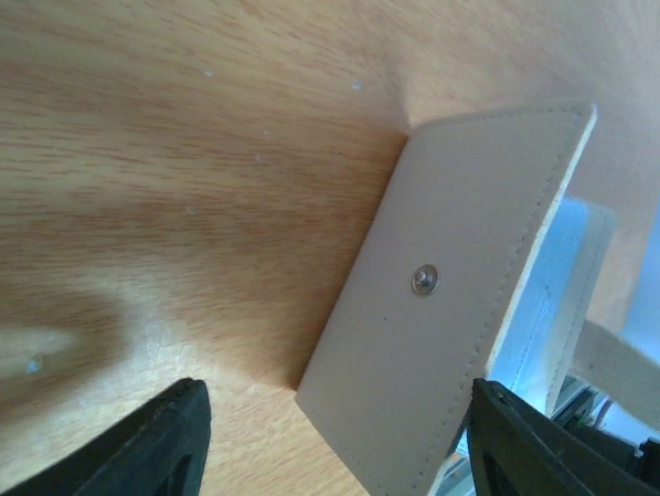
[request] Looking at this photo, what's the depth of the point at (275, 53)?
[reply] Roughly 4.5 inches
[request] Depth estimate for the point at (202, 74), please.
[reply] Roughly 4.0 inches
[request] Estimate depth: the point at (163, 439).
[reply] Roughly 3.0 inches
[request] Compute the depth of the point at (7, 398) in camera coordinates.
[reply] Roughly 3.5 inches
[request] Guess how far the point at (233, 71) is from the lens.
[reply] Roughly 4.2 inches
